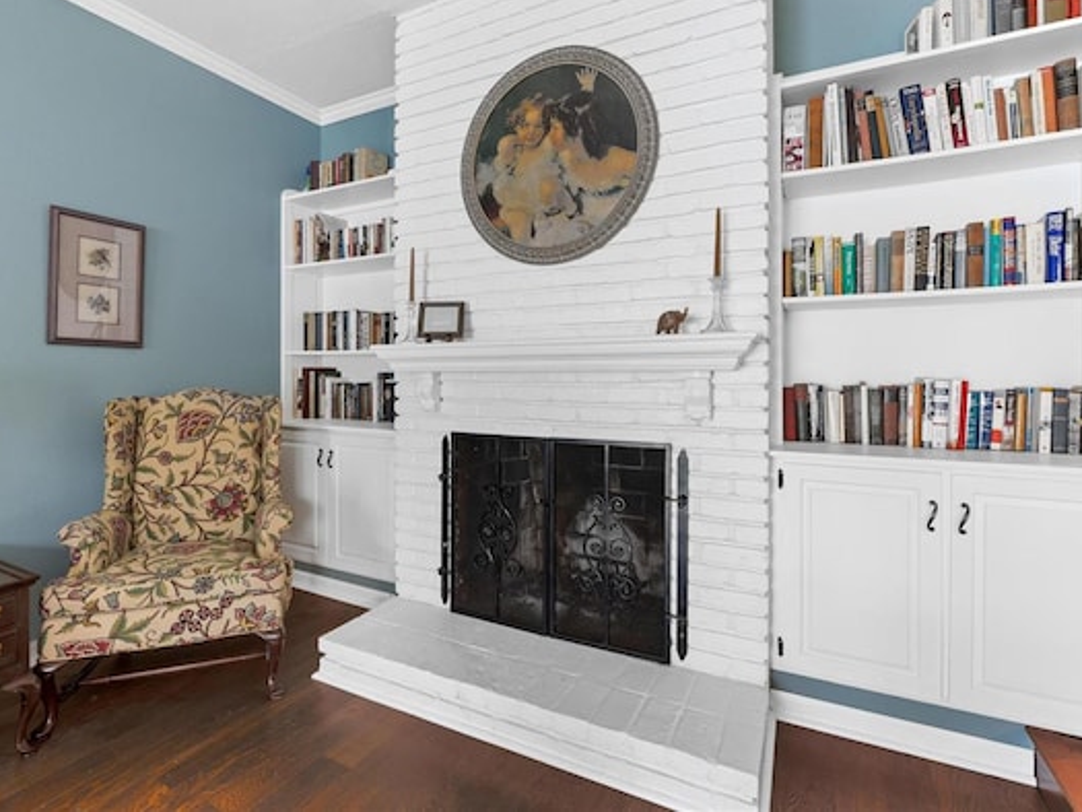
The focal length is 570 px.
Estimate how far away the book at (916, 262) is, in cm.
202.2
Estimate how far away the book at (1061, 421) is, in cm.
187.3
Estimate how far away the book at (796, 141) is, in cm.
216.4
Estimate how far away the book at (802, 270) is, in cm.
219.7
